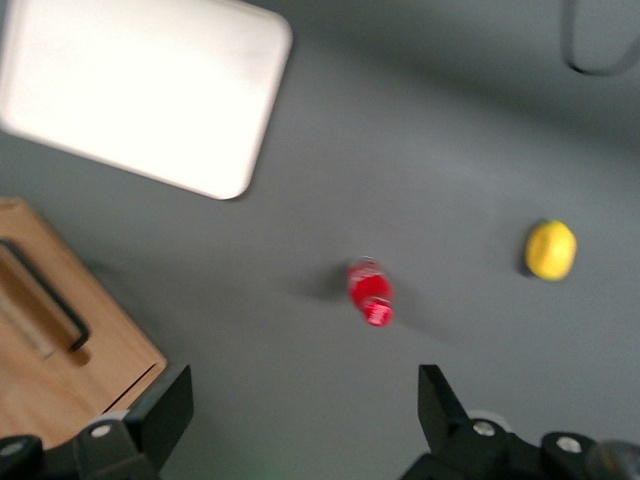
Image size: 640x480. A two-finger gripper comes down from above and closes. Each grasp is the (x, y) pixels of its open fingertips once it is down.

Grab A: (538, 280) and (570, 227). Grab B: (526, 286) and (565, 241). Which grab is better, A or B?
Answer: A

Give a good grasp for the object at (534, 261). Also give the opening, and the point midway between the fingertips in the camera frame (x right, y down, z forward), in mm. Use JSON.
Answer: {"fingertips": [[520, 264], [576, 236]], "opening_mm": 90, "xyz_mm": [328, 15, 562]}

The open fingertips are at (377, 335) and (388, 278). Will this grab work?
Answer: Yes

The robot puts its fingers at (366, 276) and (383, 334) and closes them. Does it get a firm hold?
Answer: Yes

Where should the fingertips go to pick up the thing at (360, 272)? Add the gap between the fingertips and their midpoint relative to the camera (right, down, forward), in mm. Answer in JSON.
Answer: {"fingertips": [[342, 302], [406, 304]], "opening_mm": 73, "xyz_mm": [56, 71, 436]}

